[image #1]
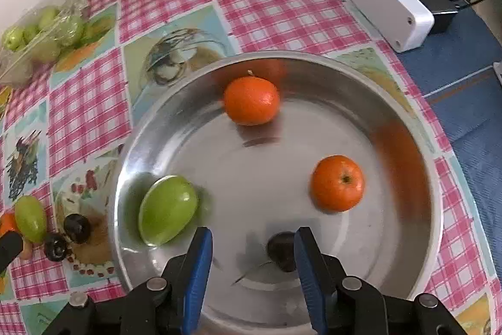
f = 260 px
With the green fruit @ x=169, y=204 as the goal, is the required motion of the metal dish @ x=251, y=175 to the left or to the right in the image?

Left

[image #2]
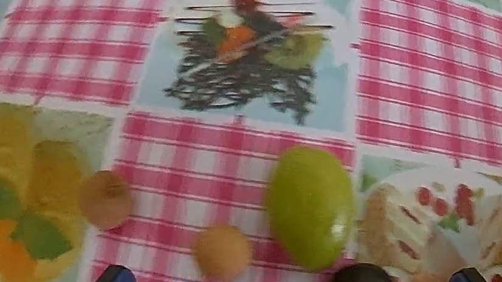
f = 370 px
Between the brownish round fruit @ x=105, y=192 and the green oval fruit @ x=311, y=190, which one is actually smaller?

The brownish round fruit

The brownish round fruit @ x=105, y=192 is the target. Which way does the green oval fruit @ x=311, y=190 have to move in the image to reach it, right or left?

Left

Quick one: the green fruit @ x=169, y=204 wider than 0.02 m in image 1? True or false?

True

